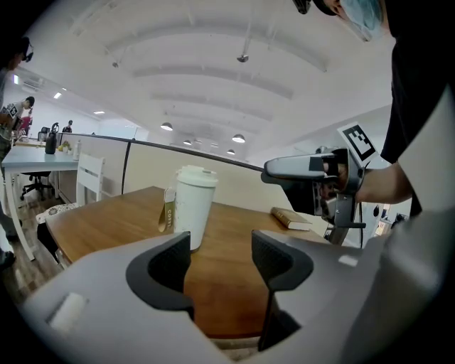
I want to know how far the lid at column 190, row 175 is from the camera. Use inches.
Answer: Around 7.4 in.
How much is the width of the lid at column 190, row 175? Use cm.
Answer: I'd say 3.5 cm.
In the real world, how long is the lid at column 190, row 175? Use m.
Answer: I'd guess 0.079 m.
